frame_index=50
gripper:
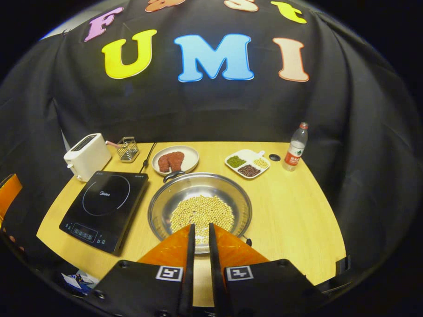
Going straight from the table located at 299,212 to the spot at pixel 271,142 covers 47.7 cm.
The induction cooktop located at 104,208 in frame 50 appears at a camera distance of 35.0 cm.
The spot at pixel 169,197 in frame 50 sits 42.6 cm from the camera.
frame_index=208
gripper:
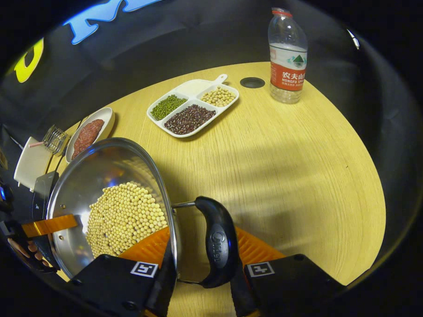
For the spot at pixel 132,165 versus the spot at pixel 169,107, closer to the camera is the spot at pixel 132,165.
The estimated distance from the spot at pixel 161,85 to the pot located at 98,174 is 34.9 cm.
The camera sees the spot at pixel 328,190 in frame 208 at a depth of 14.0 cm.
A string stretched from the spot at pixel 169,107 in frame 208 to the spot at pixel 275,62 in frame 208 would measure 22.3 cm.
